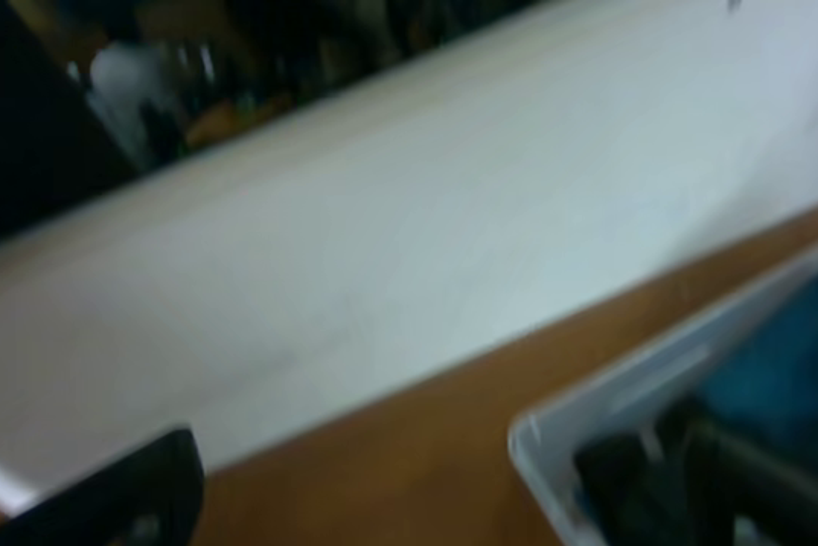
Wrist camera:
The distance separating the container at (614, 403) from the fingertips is 40.5cm.
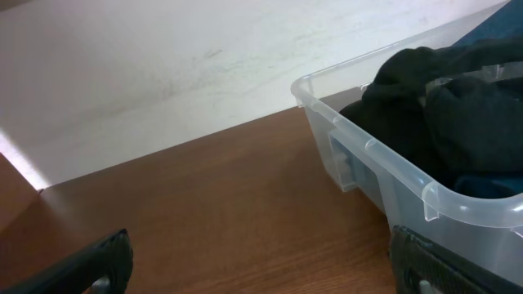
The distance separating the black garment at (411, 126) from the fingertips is 18.2cm.
